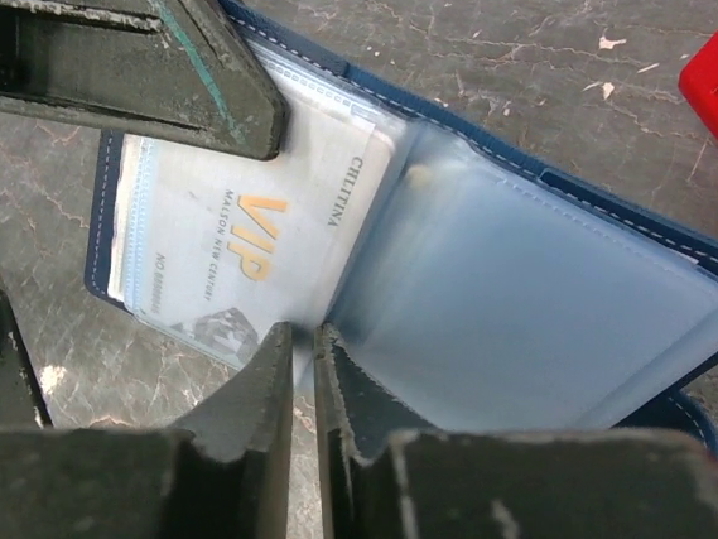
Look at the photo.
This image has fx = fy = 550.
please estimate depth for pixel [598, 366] 12.7 cm
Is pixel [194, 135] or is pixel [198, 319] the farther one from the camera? pixel [198, 319]
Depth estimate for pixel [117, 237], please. 13.8 cm
